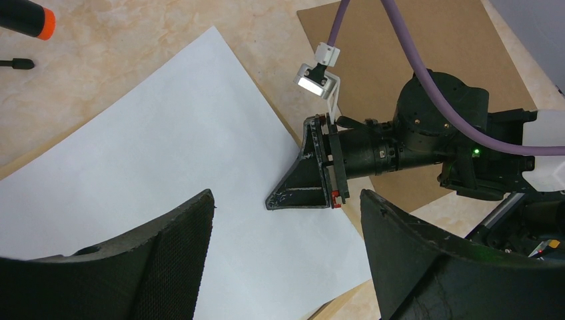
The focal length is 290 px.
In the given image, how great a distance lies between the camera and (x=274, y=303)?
396 millimetres

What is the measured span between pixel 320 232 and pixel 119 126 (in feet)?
1.062

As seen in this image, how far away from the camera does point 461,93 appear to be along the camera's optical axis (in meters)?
0.233

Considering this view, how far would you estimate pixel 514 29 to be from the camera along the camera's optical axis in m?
0.574

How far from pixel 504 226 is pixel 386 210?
494mm

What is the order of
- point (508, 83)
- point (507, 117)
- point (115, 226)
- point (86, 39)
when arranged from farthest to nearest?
1. point (508, 83)
2. point (86, 39)
3. point (115, 226)
4. point (507, 117)

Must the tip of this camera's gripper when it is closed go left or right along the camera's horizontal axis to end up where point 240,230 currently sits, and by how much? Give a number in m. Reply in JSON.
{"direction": "left", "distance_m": 0.066}

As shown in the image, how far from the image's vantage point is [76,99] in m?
0.397

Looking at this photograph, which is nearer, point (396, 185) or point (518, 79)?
point (396, 185)

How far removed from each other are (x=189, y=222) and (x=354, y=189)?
36.8 centimetres

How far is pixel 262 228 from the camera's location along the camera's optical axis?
412 millimetres

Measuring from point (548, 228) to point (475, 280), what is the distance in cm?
54.3

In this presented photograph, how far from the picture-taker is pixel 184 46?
441mm

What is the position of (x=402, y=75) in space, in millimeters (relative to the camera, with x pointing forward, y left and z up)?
(503, -202, 148)

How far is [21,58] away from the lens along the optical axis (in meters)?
0.393

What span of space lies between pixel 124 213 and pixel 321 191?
0.866 ft

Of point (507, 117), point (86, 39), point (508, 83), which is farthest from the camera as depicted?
point (508, 83)

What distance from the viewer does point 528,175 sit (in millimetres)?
247

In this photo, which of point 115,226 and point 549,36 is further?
point 549,36

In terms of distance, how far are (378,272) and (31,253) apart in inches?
16.97

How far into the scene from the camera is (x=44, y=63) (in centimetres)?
39.8

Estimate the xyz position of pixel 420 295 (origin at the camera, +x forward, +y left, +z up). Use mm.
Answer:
(82, -38, -39)

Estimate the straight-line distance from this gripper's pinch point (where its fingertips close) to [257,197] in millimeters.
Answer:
275

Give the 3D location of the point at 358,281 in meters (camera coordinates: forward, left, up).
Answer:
(0.419, -0.104, -0.178)

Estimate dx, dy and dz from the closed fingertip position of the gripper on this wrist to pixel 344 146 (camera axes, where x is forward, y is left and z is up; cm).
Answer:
(16.0, -6.1, 3.4)

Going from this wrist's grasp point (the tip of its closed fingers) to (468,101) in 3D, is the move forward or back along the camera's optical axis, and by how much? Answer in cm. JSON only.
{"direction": "forward", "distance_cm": 8.1}

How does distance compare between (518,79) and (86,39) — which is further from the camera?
(518,79)
